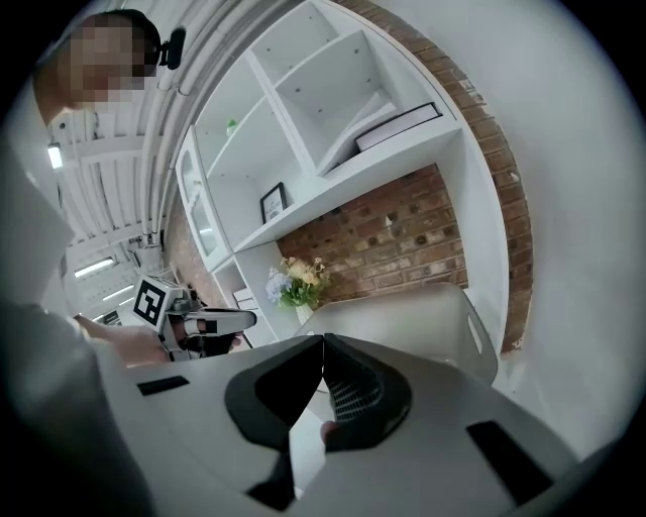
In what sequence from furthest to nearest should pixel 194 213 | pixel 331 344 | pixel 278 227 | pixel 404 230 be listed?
pixel 194 213 > pixel 404 230 > pixel 278 227 > pixel 331 344

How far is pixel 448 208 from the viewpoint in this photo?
0.42m

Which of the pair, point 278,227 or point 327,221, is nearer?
point 278,227

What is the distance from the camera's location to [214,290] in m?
1.49

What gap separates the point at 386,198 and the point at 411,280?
0.33 meters

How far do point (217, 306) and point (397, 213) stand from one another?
2049mm

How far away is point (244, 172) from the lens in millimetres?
559

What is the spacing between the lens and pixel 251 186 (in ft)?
2.13

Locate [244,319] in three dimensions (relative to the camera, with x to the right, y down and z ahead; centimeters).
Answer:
(-11.3, 8.3, 19.5)

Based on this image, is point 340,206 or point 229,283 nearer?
point 340,206

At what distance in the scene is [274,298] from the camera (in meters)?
0.54

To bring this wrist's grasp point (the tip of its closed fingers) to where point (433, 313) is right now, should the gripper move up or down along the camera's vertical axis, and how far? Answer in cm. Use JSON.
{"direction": "down", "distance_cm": 7.4}

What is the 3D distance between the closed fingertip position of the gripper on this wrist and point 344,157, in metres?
0.31

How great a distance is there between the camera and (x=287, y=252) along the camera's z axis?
2.609ft

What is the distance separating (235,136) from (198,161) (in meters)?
0.25

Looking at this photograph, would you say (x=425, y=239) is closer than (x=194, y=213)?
Yes

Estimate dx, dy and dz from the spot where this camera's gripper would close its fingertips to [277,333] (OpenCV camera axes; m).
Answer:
(-0.181, 0.236, 0.453)

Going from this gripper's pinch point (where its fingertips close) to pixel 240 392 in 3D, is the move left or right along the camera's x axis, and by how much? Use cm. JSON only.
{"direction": "left", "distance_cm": 2.5}

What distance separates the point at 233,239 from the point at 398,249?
2.038 feet

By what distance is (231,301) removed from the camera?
0.69m

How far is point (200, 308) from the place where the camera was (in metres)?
0.22

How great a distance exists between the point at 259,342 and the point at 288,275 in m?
0.48

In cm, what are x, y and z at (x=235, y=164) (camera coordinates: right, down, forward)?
(-34.0, -37.1, 48.0)

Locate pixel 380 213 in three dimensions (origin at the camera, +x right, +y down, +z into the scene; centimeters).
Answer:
(20.4, -17.4, 53.1)

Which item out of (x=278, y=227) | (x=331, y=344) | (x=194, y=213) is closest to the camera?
(x=331, y=344)

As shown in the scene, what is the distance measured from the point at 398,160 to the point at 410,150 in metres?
0.03

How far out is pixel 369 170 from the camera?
0.26 meters
